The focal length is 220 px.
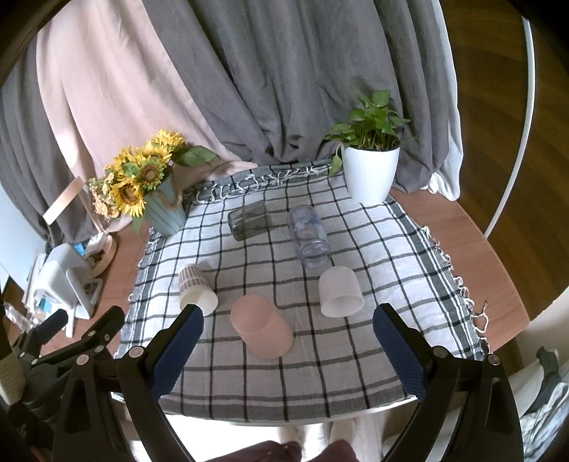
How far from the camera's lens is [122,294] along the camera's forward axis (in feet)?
1.45

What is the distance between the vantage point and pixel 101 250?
0.53m

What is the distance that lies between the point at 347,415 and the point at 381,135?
52.5 cm

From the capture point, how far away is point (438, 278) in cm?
33.9

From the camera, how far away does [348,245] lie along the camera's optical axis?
1.428 feet

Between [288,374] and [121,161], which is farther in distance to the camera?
[121,161]

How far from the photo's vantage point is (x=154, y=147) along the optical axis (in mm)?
412

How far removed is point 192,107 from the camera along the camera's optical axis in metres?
0.50

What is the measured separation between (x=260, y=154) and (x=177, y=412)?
0.65 meters

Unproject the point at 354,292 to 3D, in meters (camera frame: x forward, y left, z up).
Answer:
(0.302, -0.096, -0.070)

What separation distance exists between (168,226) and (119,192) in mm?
188

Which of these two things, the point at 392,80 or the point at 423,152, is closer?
the point at 392,80

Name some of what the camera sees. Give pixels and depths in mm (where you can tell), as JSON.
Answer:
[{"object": "checked cloth", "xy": [355, 355], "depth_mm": 288}, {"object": "sunflower vase", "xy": [165, 210], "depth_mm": 490}, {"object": "smoky square glass", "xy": [248, 220]}, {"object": "white cup", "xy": [339, 291], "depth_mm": 306}, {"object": "clear tumbler", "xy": [308, 236]}, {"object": "white plant pot", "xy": [370, 174], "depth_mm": 437}]

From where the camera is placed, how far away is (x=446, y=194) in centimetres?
48.5

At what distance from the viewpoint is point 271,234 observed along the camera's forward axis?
0.49 m

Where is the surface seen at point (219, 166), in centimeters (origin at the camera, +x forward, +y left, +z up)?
(63.7, 21.6, 24.3)

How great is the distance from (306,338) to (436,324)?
0.22m

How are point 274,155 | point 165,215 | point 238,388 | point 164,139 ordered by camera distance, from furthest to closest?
point 274,155
point 165,215
point 164,139
point 238,388
